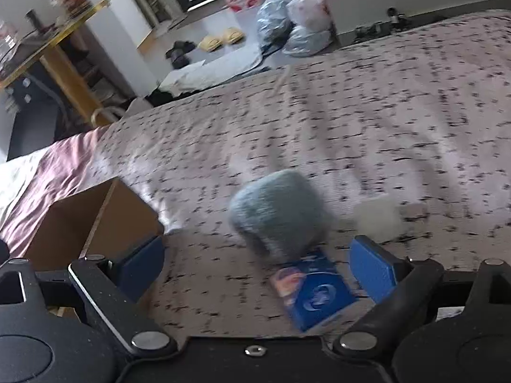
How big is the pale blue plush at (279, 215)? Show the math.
Physical span: about 7.3 cm
Edge pixels: (254, 181), (307, 252)
Apparent span = sqrt((307 - 254)^2 + (252 - 181)^2) = 89 px
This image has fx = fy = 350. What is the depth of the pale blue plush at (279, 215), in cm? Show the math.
Depth = focal length * physical span / apparent span = 350 * 7.3 / 89 = 28.7 cm
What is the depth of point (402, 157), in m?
0.345
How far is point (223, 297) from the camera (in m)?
0.308
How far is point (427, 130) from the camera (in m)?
0.353
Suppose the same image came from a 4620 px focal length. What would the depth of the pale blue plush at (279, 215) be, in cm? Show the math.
Depth = focal length * physical span / apparent span = 4620 * 7.3 / 89 = 378.9 cm
